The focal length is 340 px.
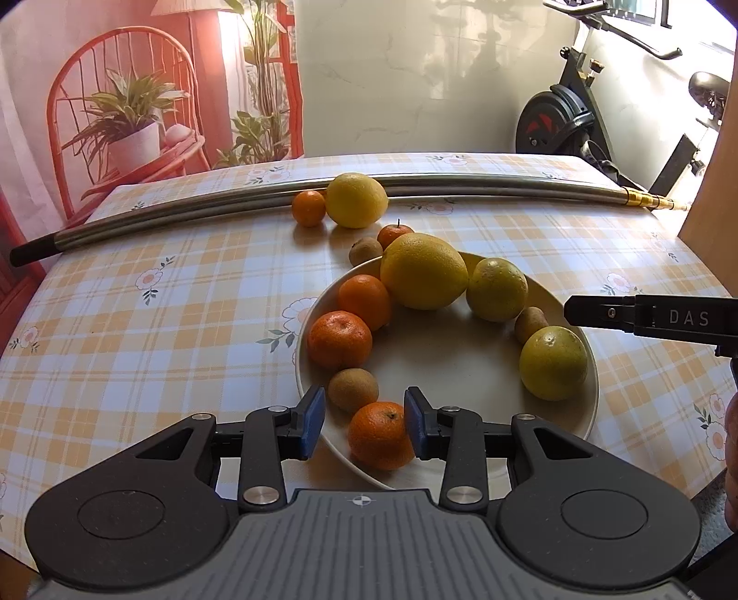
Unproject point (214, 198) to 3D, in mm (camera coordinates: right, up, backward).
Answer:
(-169, 130, -353)

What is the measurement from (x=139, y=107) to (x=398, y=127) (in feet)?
3.56

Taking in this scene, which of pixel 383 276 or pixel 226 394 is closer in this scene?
pixel 226 394

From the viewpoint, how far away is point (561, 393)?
0.18 meters

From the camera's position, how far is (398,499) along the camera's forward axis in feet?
0.20

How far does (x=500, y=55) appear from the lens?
3.654 feet

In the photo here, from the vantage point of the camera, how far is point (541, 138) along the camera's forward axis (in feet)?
3.62

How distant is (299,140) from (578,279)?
3.839 ft

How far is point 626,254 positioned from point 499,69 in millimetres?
1339

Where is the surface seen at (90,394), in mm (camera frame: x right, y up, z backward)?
(-213, -65, -202)

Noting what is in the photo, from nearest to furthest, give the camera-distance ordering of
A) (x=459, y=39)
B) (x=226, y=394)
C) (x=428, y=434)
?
(x=428, y=434) < (x=226, y=394) < (x=459, y=39)

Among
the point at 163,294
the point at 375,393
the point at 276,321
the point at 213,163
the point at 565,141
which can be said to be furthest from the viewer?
the point at 565,141

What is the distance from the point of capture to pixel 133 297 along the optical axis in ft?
0.91

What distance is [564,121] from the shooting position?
95.3 centimetres

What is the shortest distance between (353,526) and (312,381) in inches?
5.80

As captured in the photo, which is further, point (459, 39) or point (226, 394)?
point (459, 39)

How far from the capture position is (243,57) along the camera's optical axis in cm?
73.6

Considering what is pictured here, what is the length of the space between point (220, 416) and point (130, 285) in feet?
0.62

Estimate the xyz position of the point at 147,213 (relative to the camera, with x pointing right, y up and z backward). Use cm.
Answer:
(-25.8, 11.8, -34.4)

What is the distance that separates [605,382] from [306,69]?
4.524 ft

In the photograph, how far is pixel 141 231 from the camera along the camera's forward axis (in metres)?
0.35

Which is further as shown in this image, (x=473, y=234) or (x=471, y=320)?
(x=473, y=234)

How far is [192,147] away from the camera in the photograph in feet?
2.36
